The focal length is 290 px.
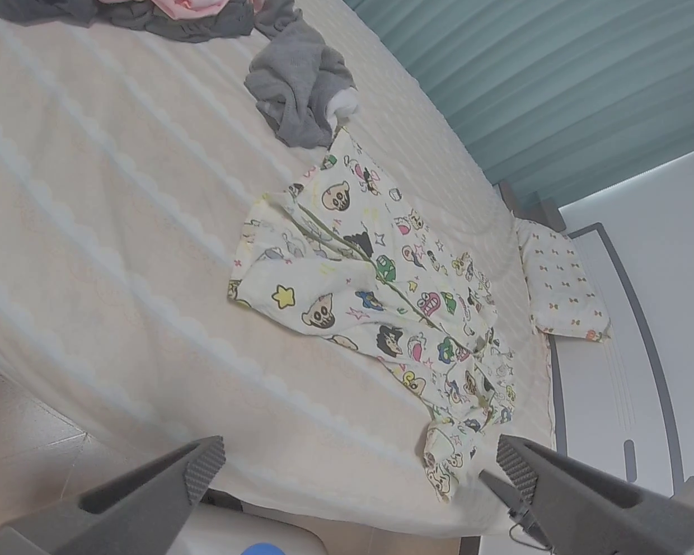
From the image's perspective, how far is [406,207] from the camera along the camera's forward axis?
0.537 meters

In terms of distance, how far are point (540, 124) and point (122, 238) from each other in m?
1.888

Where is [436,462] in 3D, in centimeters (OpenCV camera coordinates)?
(12.0, 24.7, 33.4)

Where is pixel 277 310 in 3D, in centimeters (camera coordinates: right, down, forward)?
(-6.2, 2.9, 25.6)

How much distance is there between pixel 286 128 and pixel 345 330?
0.269m

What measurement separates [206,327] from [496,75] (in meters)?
1.728

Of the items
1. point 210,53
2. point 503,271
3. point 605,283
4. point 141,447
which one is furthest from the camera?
point 605,283

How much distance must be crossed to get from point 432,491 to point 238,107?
1.927 ft

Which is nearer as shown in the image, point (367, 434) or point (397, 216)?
point (367, 434)

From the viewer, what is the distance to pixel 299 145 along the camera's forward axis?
0.402m

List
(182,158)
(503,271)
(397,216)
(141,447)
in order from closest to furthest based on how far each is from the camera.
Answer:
(141,447)
(182,158)
(397,216)
(503,271)

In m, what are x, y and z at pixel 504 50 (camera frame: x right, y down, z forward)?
(0.766, -1.152, 1.120)

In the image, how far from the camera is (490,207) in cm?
113.3

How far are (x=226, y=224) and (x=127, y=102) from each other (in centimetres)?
17.6

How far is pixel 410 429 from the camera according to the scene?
1.111 feet

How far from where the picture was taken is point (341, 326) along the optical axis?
0.307m

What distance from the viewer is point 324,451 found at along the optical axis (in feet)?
0.851

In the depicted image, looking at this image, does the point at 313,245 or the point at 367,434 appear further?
the point at 313,245

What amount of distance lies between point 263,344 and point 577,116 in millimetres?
1917

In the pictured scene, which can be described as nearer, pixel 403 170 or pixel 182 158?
pixel 182 158

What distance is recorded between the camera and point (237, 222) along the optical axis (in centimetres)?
28.8

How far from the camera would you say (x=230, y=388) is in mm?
223

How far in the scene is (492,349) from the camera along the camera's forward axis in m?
0.566
